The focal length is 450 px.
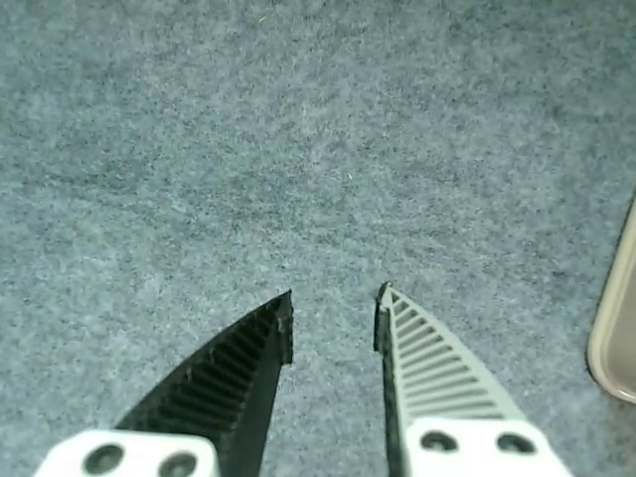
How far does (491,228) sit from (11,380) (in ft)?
0.647

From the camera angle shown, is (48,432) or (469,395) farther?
(48,432)

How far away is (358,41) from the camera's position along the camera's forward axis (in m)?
0.179

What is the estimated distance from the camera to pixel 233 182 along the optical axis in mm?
177

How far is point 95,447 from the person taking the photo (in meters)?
0.072

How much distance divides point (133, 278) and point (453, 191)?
130 mm

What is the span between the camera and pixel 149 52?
0.179m

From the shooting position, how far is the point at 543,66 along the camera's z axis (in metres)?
0.178

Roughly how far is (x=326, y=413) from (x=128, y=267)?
9.6cm

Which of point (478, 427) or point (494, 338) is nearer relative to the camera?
point (478, 427)

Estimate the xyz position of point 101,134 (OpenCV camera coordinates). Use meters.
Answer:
(-0.085, -0.041, 0.178)

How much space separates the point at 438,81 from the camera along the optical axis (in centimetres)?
17.8

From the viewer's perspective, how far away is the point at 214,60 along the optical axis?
179mm

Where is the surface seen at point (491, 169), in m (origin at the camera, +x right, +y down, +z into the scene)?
(0.069, -0.027, 0.177)

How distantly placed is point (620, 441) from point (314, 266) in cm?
13.8

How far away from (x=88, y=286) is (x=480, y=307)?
0.503 ft

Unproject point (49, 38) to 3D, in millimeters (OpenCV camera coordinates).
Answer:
(-107, -80, 179)

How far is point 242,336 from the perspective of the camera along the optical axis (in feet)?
0.362

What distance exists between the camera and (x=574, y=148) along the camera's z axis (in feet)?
0.583

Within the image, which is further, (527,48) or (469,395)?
(527,48)

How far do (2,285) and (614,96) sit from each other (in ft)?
0.829
